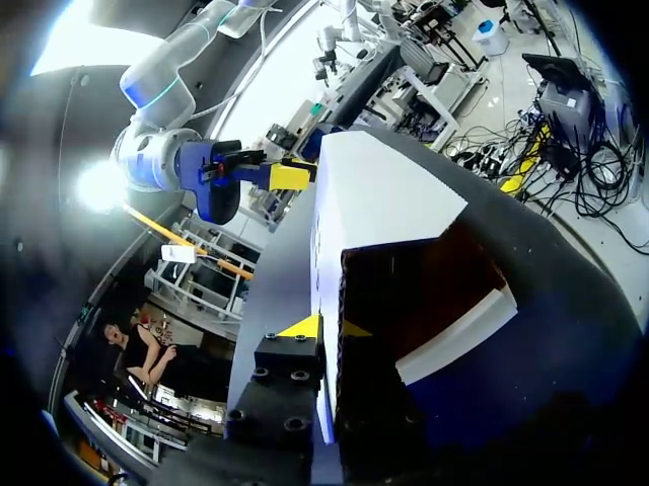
the spot at pixel (250, 250) depth (from camera) (metres) = 4.07
Euclidean the spot at pixel (198, 154)–the spot at pixel (218, 211) (metres) = 0.08
the spot at pixel (250, 250)–the spot at pixel (194, 275) distance (metres) = 1.35
the spot at pixel (334, 80) distance from lens (metres) = 3.52
